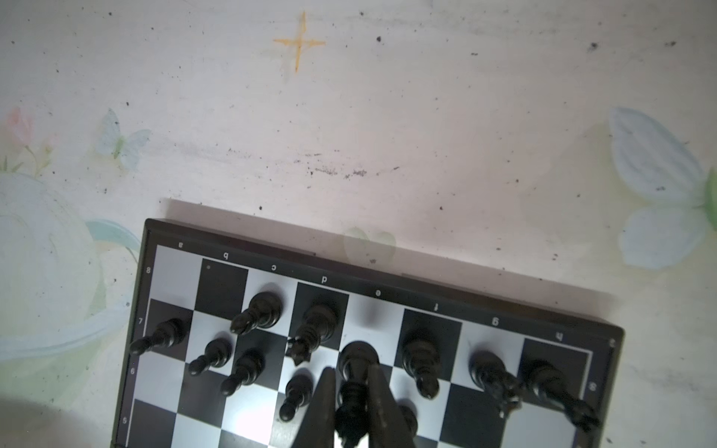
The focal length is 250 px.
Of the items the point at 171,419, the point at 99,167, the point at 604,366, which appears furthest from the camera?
the point at 99,167

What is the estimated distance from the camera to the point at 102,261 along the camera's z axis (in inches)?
7.37

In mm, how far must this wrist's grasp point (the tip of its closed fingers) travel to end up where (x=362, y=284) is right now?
56

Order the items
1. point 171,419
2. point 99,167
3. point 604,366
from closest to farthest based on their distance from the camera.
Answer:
point 604,366 → point 171,419 → point 99,167

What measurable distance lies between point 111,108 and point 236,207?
0.12 meters

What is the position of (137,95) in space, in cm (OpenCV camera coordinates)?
(-15.5, -9.6, 18.3)

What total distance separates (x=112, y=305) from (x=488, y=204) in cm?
27.0

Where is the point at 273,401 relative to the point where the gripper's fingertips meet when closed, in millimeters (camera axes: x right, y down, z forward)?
(-46, 42, 57)

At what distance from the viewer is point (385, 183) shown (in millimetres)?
159

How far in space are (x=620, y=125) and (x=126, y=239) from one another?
0.33 metres

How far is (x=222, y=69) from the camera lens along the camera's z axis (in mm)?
174

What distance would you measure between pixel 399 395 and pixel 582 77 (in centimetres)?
19.8

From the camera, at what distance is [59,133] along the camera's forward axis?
7.56 inches

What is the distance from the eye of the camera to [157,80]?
0.592ft

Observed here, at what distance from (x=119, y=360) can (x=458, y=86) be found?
0.966 ft

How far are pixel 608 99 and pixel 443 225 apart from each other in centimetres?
11.1

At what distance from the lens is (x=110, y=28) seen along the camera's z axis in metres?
0.18

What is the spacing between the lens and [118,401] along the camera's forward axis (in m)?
0.19

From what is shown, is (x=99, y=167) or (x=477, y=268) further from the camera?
(x=99, y=167)

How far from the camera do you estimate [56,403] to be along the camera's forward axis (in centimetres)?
19.4

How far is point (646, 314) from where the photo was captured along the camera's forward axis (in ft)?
0.46

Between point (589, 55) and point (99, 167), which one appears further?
point (99, 167)

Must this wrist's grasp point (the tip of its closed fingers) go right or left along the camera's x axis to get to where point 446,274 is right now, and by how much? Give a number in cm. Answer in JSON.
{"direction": "right", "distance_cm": 5.9}

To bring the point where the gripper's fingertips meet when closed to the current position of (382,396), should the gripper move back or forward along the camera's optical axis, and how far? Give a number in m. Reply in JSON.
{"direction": "back", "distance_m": 0.020}

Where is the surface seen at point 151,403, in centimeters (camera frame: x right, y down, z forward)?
(-13.1, 10.2, 16.4)

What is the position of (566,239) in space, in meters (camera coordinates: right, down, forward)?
(0.124, 0.001, 0.145)

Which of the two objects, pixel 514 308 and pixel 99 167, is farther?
pixel 99 167
